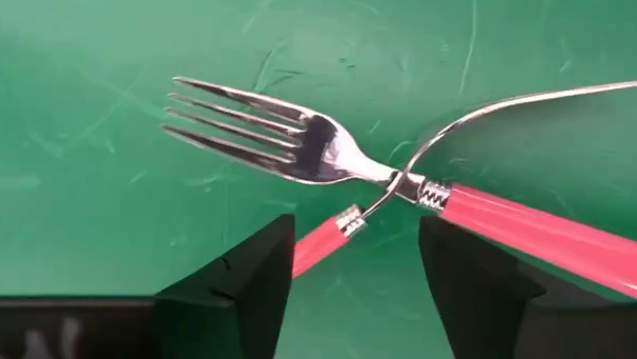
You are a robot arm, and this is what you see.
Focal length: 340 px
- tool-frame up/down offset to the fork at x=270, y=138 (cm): 2 up
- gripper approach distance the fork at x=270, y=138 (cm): 4
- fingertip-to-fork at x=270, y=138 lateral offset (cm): 3 left
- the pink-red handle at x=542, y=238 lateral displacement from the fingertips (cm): 6 right
